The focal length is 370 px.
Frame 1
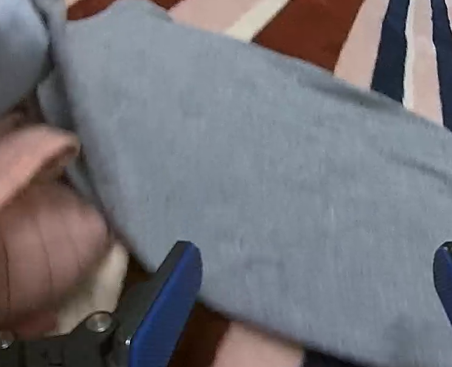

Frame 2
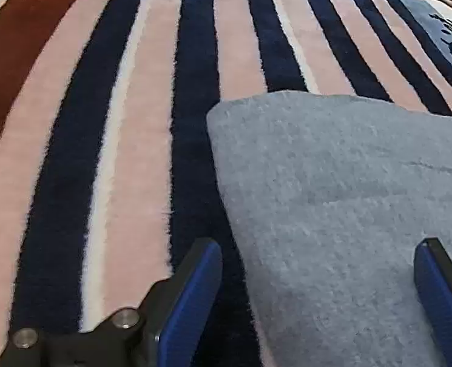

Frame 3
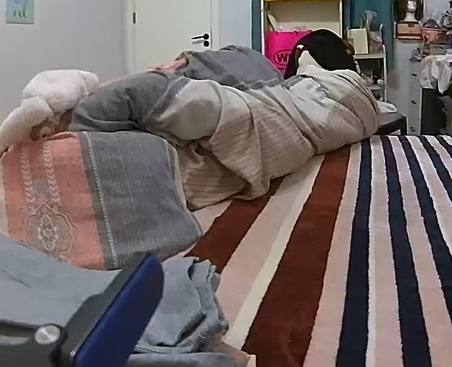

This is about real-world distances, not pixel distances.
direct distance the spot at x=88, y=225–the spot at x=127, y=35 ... 327.8 centimeters.
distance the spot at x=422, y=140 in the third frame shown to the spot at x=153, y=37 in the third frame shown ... 284.1 centimeters.
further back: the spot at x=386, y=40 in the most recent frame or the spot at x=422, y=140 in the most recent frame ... The spot at x=386, y=40 in the most recent frame.
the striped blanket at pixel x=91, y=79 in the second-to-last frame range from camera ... 23.4 centimeters.
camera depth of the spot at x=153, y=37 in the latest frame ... 332.5 centimeters.
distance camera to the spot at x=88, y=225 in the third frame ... 57.0 centimeters.
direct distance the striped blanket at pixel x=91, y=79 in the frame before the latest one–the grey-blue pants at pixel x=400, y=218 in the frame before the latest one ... 20.6 centimeters.
